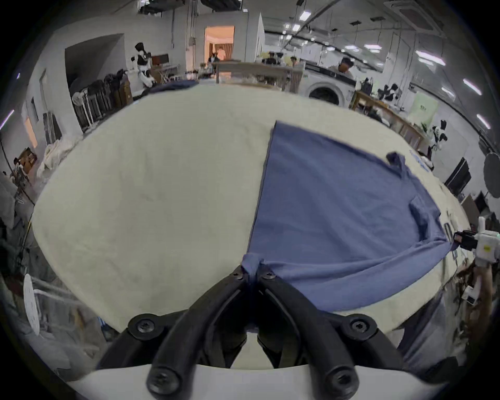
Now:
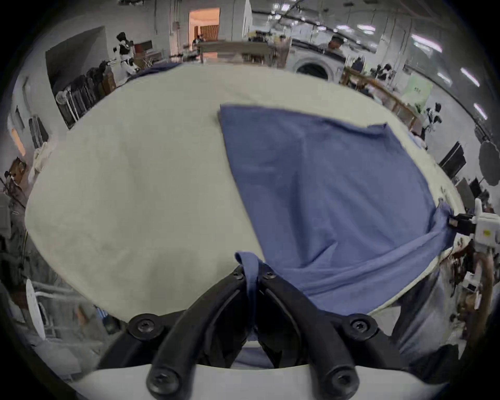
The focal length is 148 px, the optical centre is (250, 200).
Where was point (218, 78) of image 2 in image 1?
[234, 101]
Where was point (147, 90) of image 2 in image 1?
[163, 107]
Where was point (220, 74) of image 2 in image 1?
[236, 96]
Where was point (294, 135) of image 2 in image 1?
[312, 170]
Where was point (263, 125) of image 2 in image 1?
[283, 158]
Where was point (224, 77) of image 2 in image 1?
[239, 99]
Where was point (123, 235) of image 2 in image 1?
[149, 266]
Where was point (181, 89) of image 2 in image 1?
[199, 111]
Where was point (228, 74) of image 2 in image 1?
[243, 96]
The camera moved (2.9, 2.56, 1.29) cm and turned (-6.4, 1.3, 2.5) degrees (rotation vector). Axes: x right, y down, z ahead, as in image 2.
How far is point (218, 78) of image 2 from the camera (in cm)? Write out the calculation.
Match in image 1: (234, 101)
Lens distortion: too large to triangulate
Depth by eye ≈ 39.9 cm
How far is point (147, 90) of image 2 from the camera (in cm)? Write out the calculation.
Match in image 1: (163, 107)
Lens distortion: too large to triangulate
Depth by eye ≈ 33.2 cm
